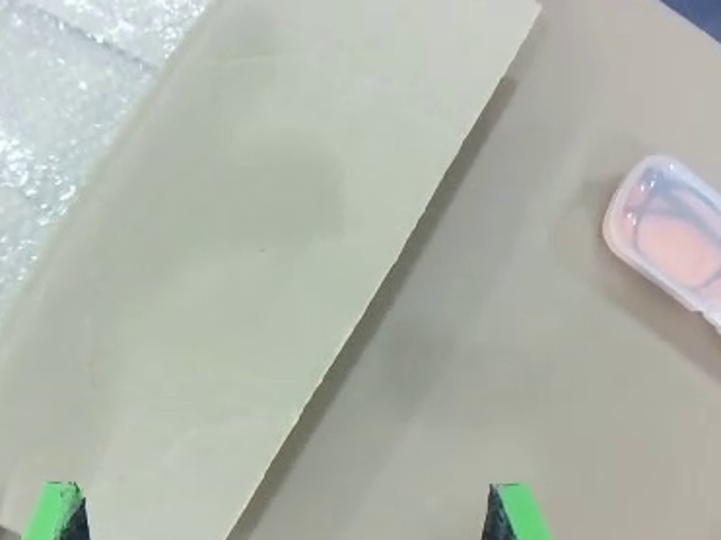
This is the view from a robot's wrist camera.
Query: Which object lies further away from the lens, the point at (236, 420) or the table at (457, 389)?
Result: the table at (457, 389)
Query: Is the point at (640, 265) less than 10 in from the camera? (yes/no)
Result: no
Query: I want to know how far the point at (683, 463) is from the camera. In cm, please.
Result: 34.3 cm
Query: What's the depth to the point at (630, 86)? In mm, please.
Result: 379 mm
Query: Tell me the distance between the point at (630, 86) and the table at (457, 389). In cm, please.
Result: 20.2 cm
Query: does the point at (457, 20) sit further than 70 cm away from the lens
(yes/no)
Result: no
